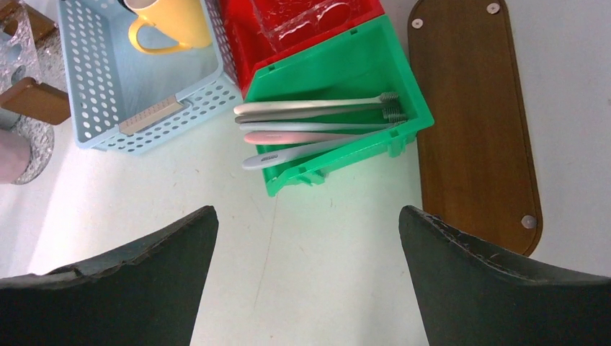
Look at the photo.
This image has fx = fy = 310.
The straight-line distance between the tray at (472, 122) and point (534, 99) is 78 millimeters.
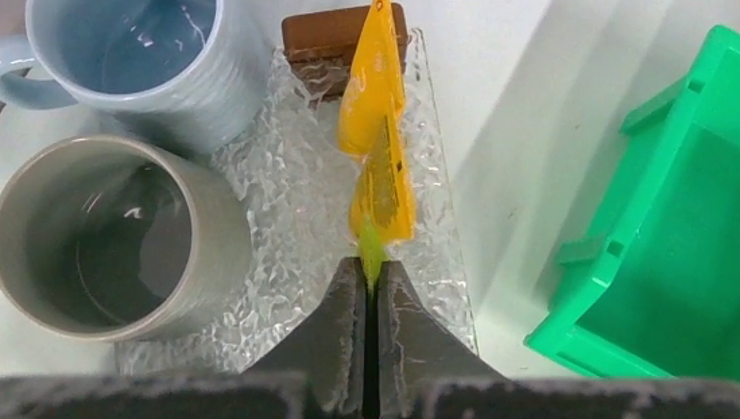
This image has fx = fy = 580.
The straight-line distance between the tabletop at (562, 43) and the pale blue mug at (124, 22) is 261 millimeters.
